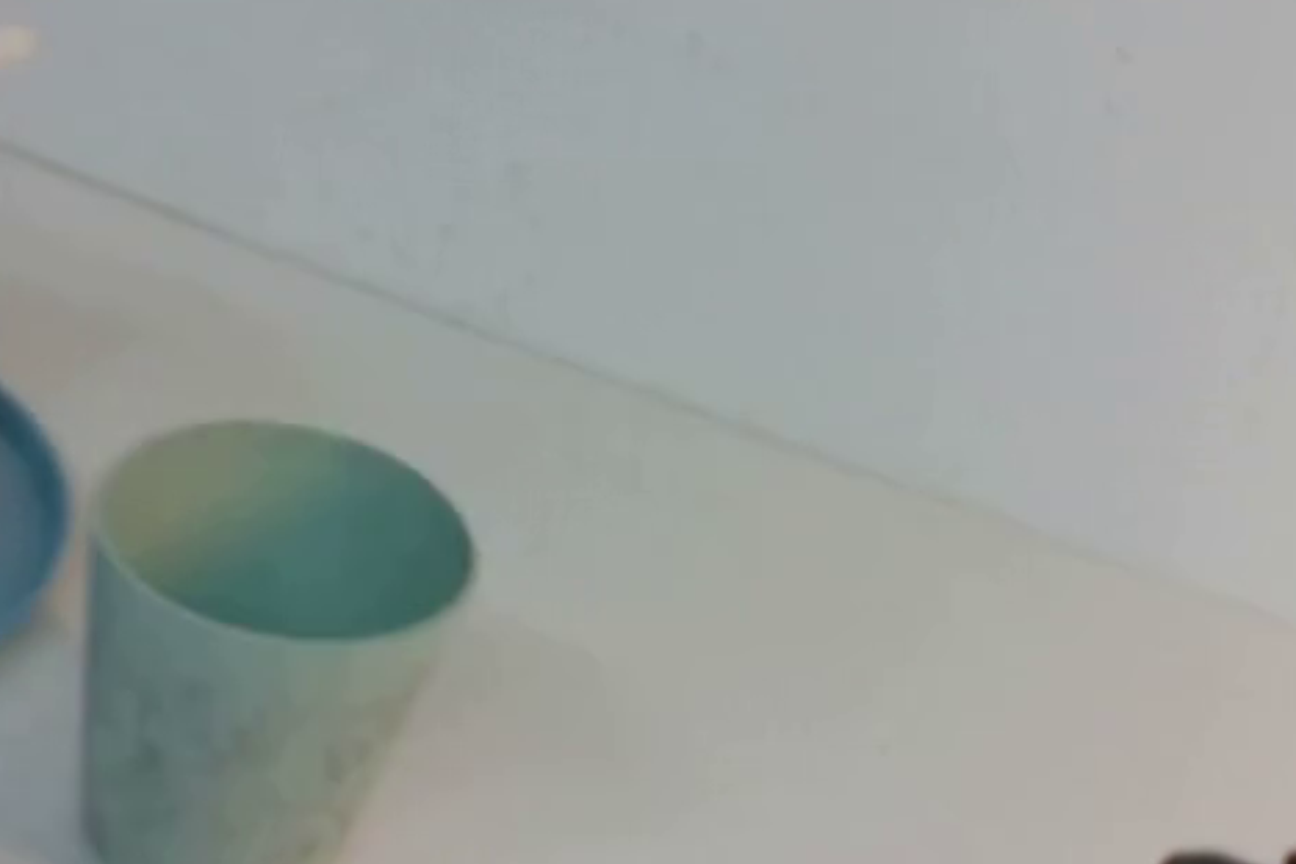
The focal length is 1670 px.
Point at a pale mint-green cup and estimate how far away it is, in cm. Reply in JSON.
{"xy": [283, 571], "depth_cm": 37.8}
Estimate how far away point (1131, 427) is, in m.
0.589
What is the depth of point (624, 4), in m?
0.556
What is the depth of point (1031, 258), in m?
0.567
